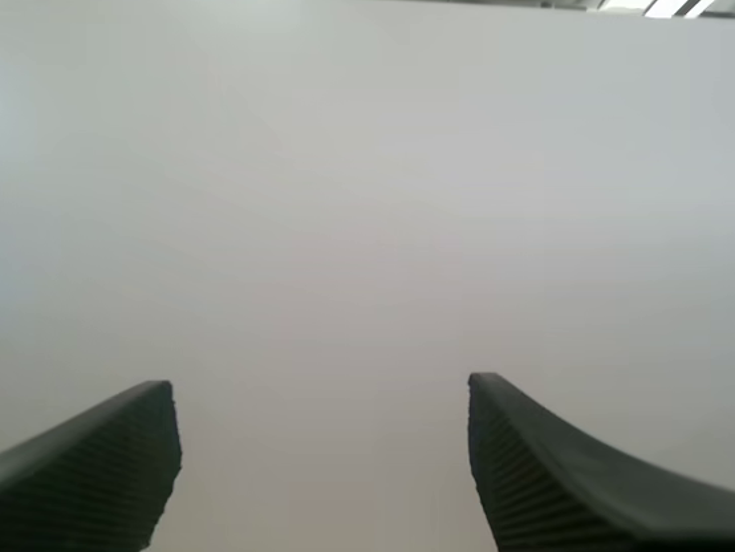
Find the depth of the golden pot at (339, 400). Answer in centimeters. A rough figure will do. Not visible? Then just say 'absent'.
absent
what is distance of the plain white wall at (374, 211) to the camera
Answer in centimeters. A rough figure will do. Not visible? Then just say 'absent'.
about 54 centimeters
